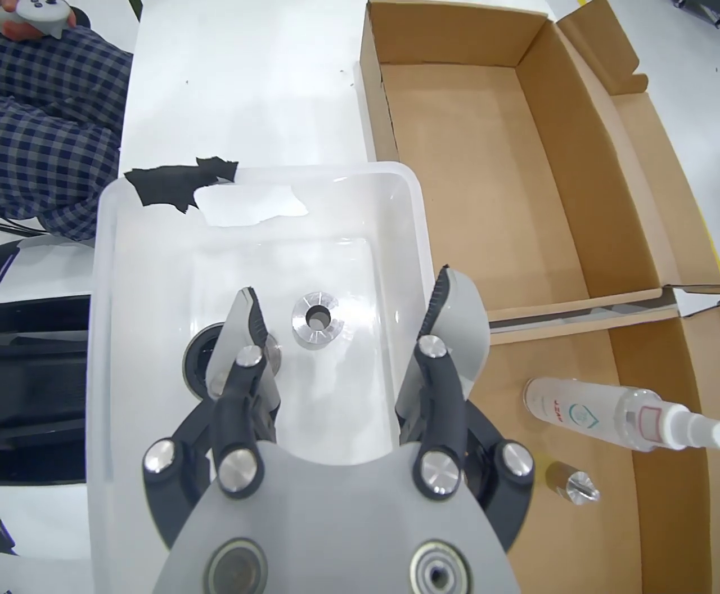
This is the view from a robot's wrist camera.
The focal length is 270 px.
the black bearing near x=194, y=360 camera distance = 6.6 inches
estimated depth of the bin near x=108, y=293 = 5.9 inches
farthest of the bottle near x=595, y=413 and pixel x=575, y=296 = pixel x=575, y=296
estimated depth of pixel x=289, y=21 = 12.5 inches
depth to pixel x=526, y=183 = 11.3 inches
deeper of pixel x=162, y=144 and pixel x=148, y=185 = pixel x=162, y=144
